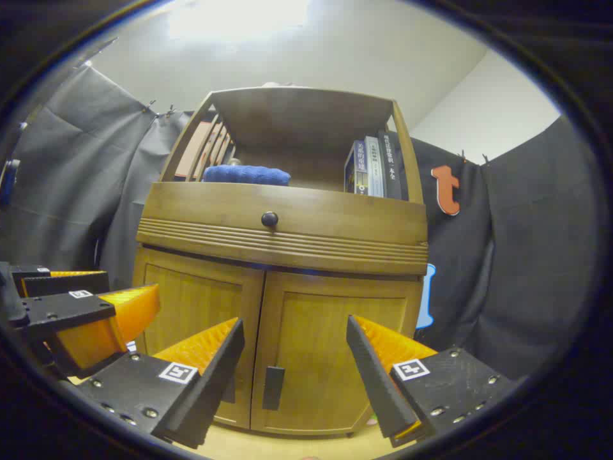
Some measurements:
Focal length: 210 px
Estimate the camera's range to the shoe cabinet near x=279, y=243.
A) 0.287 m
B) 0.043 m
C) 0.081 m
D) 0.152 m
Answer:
A) 0.287 m
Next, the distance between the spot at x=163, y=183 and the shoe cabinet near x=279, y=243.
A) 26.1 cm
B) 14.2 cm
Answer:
A) 26.1 cm
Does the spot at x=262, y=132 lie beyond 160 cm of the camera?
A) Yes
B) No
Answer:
B) No
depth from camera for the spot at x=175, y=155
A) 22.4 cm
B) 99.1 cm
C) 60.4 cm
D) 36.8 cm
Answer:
D) 36.8 cm
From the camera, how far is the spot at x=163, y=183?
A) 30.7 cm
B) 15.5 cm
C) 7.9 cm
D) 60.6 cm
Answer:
A) 30.7 cm
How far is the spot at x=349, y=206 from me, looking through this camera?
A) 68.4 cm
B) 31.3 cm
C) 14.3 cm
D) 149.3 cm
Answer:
B) 31.3 cm
